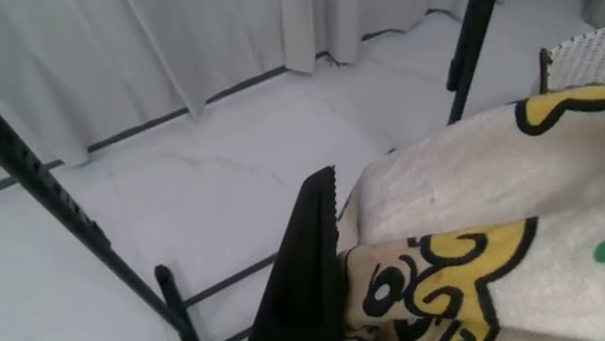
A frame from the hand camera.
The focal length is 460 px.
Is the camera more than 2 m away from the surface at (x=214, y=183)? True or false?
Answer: false
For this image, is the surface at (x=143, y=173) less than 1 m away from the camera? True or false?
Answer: false
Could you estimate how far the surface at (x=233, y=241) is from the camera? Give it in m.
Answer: 1.25 m
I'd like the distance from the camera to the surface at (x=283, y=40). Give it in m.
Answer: 1.53 m
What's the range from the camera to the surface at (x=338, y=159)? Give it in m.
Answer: 1.38 m
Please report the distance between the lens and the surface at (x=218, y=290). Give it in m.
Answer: 1.16 m
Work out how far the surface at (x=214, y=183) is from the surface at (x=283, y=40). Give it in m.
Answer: 0.53 m
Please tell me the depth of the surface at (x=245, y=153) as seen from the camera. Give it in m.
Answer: 1.43 m
